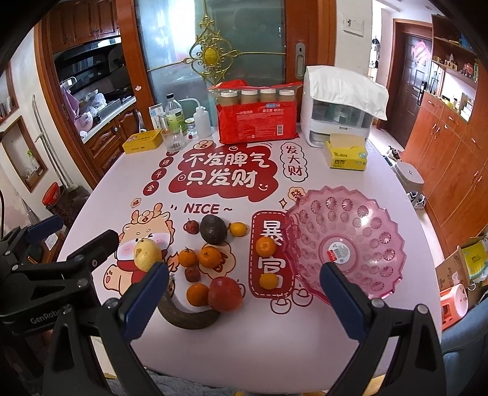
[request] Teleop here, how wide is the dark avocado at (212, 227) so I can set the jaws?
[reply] 61 mm
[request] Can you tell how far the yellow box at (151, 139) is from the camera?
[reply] 661 mm
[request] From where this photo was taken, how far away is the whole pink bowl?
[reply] 392 mm
